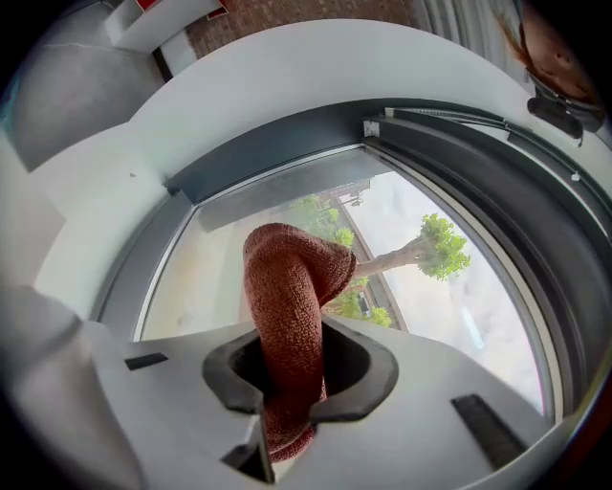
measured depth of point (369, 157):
33 centimetres.
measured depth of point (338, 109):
28 centimetres.
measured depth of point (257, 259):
7 centimetres.
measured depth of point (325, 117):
30 centimetres.
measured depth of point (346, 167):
32 centimetres.
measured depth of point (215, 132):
30 centimetres.
